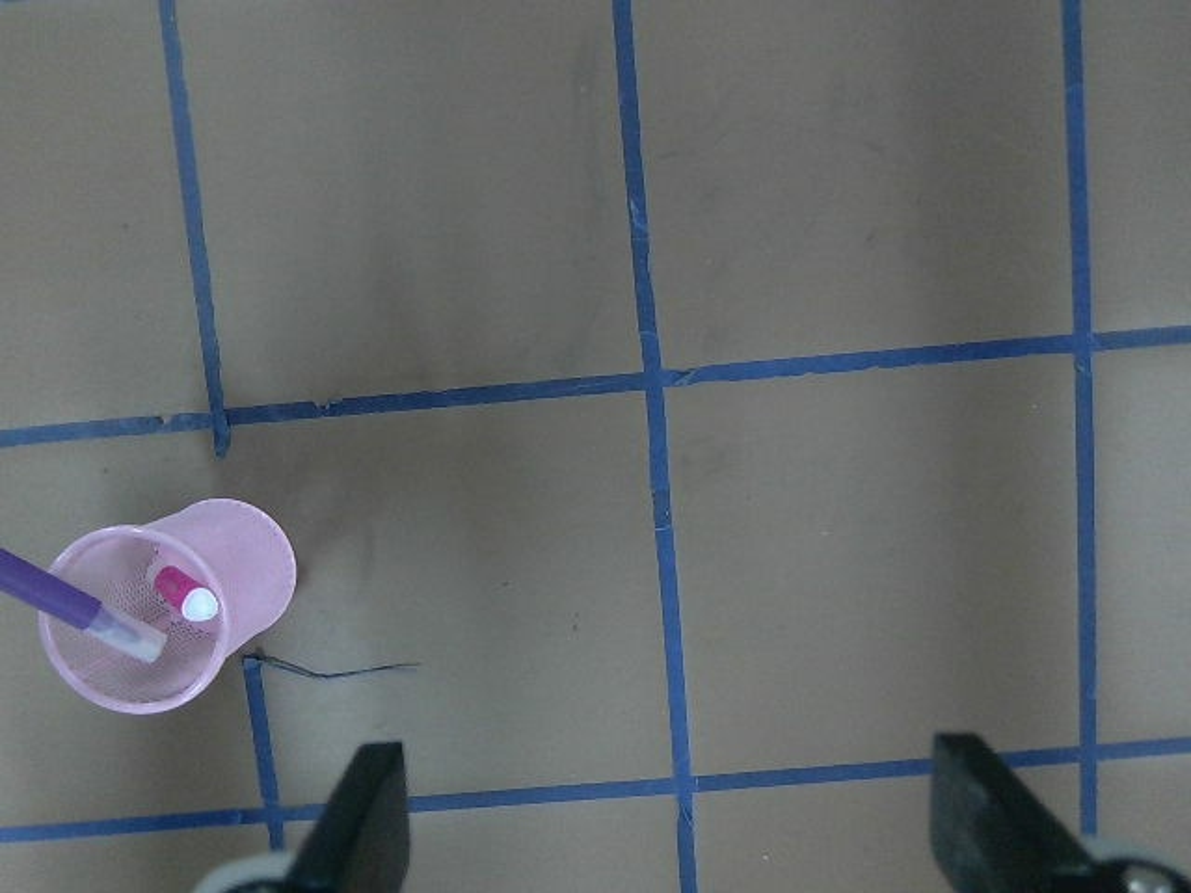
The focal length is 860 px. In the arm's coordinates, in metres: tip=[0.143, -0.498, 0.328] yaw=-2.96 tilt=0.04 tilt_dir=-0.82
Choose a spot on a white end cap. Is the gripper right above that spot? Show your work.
White end cap: pixel (133, 637)
Where the gripper would land: (636, 516)
Offset right in the image: about -0.236 m
Offset up in the image: about -0.039 m
Image right, in the arm's axes = (cos(yaw), sin(yaw)) = (cos(-2.96), sin(-2.96)) = (-0.984, -0.181)
Image up, in the arm's axes = (-sin(yaw), cos(yaw)) = (0.181, -0.984)
Move = offset right * image right + offset up * image up = -0.236 * (-0.984, -0.181) + (-0.039) * (0.181, -0.984) = (0.225, 0.081) m
Target = tip + move = (0.143, -0.498) + (0.225, 0.081) = (0.368, -0.417) m
Length of the move = sqrt(0.225^2 + 0.081^2) = 0.239 m
Lined up (within 0.02 m)? 0.239 >= 0.02, so no
